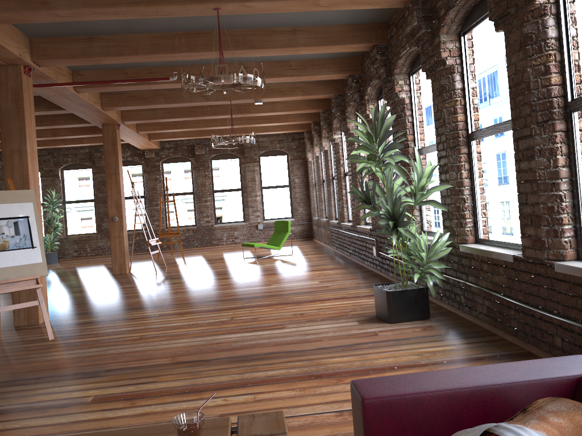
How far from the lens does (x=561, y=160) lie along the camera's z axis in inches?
131

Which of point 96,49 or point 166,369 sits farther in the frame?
point 96,49

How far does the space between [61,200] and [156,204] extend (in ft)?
8.66

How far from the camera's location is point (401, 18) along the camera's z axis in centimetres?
582

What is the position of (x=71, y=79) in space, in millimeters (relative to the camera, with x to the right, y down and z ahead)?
(-3219, -1691, 7397)

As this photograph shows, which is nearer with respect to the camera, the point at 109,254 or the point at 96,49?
the point at 96,49

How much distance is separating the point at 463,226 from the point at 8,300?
708 cm

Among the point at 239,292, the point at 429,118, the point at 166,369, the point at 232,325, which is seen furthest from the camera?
the point at 239,292

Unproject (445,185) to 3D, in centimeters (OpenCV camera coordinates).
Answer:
(143, -8, 463)

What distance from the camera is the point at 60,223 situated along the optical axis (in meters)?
14.3

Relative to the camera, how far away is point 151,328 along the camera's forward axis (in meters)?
5.28

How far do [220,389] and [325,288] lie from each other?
365cm

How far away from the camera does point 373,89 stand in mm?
7538

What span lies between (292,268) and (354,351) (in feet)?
17.2

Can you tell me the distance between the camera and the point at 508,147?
4.10m

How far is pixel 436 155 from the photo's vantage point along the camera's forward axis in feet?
18.5

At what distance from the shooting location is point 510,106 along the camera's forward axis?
12.2 ft

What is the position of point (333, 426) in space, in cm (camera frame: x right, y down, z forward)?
(23, 124, 270)

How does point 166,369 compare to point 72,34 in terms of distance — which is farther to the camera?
point 72,34

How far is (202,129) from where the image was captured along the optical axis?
1213 cm

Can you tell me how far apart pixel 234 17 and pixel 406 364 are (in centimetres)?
420

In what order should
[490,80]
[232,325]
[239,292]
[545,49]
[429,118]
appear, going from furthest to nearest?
[239,292] > [429,118] > [232,325] > [490,80] > [545,49]

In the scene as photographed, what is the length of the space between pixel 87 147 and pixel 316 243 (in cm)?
736
